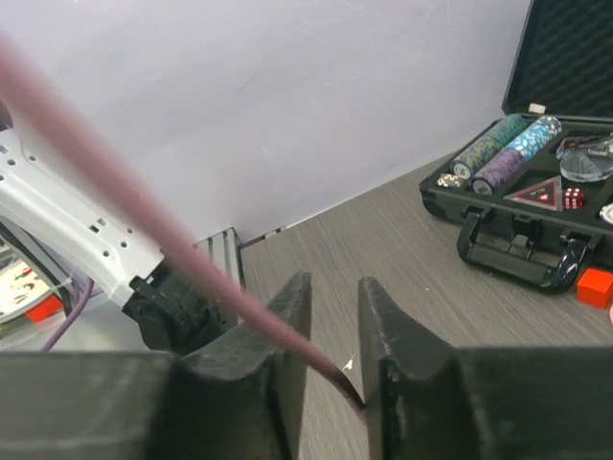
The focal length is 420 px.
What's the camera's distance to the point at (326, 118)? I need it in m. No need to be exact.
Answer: 0.71 m
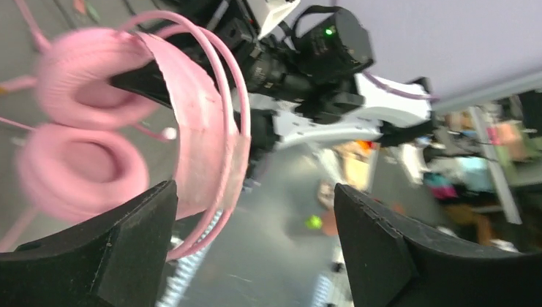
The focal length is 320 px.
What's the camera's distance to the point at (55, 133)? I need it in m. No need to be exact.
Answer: 0.25 m
